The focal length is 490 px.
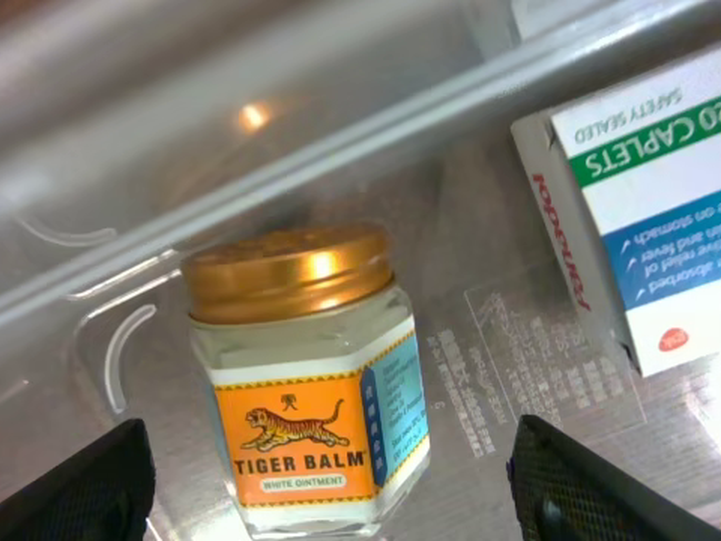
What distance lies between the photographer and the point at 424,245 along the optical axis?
0.391 ft

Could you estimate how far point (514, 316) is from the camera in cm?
12.2

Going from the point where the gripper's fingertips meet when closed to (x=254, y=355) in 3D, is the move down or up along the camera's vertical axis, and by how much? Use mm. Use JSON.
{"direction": "up", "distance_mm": 19}

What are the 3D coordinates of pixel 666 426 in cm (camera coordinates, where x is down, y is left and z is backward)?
(3.9, -7.7, -12.6)

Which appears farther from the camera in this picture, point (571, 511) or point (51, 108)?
point (51, 108)

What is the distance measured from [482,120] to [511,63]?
0.014 metres

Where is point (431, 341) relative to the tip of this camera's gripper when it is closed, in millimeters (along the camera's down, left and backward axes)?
(-16, -23, -29)

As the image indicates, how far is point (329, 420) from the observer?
8.4cm

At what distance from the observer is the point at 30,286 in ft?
0.412

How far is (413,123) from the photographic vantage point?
4.49 inches

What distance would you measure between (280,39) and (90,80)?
0.048 metres

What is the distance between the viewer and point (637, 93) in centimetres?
8.8

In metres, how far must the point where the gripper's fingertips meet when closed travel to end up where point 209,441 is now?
0.053

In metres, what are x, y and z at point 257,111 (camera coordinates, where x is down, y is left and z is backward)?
(-0.038, 0.025, -0.115)

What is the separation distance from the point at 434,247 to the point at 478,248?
0.034 ft

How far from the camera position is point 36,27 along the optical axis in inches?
4.43

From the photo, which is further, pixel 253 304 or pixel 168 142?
pixel 168 142

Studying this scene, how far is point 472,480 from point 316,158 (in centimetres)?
9.3

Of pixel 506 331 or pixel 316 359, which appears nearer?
pixel 316 359

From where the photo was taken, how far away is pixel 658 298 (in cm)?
9.1

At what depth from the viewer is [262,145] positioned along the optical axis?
0.116 metres

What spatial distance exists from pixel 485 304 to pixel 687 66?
6.2 centimetres

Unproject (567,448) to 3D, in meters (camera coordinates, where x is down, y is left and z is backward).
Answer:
(0.028, -0.033, -0.079)

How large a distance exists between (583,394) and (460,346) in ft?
0.110

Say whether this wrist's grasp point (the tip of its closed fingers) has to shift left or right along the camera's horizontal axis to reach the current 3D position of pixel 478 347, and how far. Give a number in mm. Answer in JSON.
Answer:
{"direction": "right", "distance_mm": 35}
